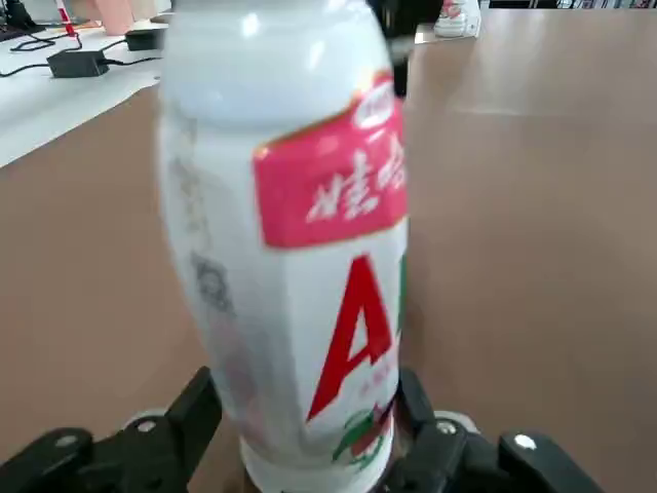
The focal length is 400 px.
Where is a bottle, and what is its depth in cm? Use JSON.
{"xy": [281, 169], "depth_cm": 7.0}
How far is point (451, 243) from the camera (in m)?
0.290
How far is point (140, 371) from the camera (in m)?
0.216
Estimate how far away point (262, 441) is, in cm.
11.9
